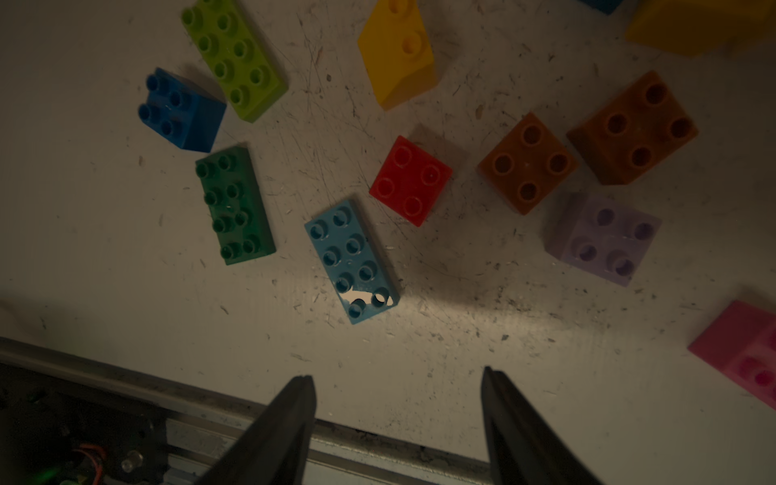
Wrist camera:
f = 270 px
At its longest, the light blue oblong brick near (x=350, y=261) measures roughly 6 cm.
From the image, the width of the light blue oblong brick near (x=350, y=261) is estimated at 3 cm.
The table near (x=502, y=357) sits 16 cm from the camera.
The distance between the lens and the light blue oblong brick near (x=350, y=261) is 16 cm.
